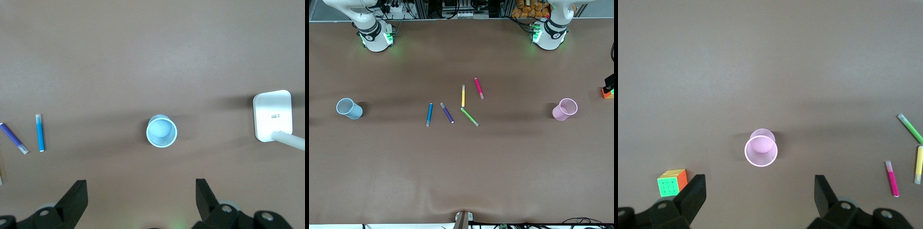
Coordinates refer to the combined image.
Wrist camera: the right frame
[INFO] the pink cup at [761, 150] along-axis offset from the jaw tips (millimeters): 423
